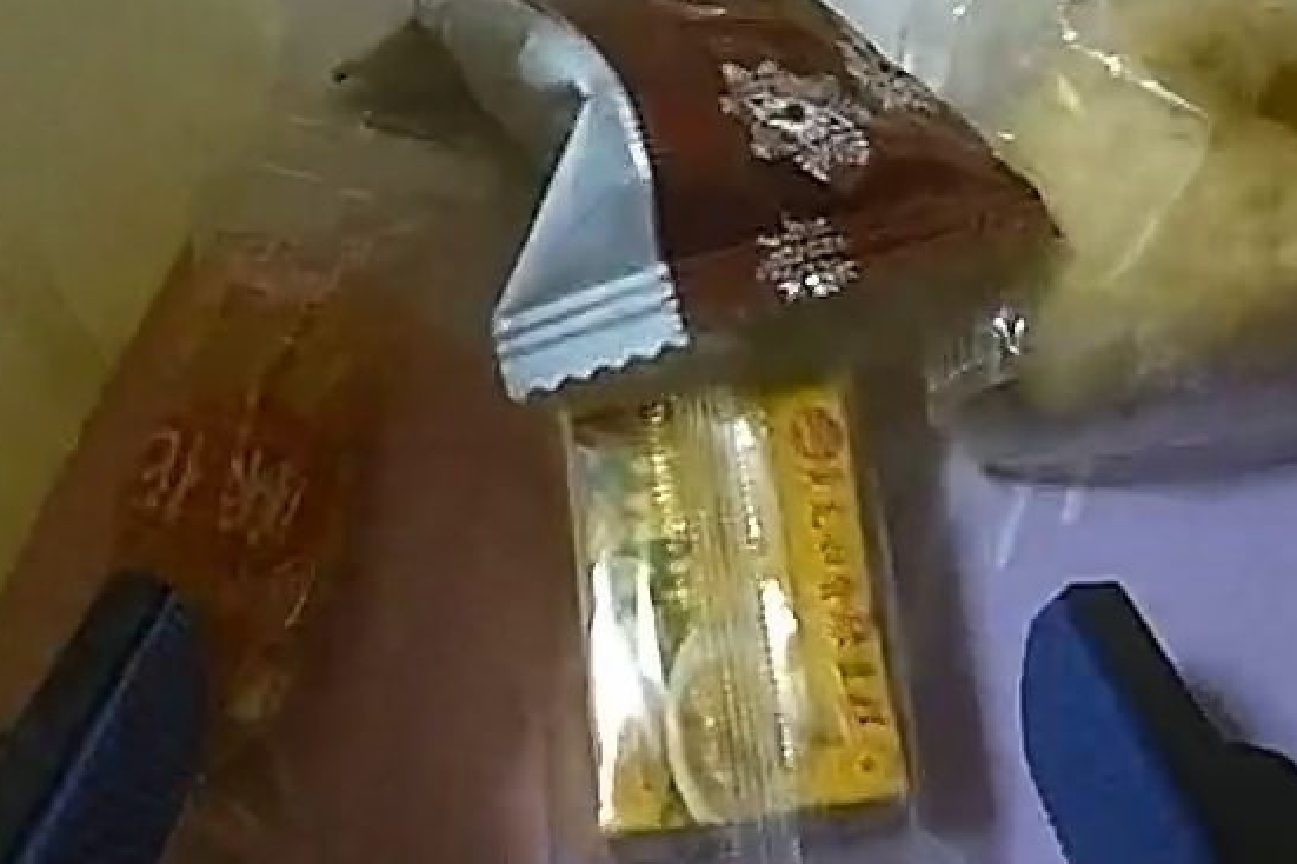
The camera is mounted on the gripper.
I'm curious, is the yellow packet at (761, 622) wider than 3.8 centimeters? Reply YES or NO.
NO.
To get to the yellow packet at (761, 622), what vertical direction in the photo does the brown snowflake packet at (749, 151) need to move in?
Down.
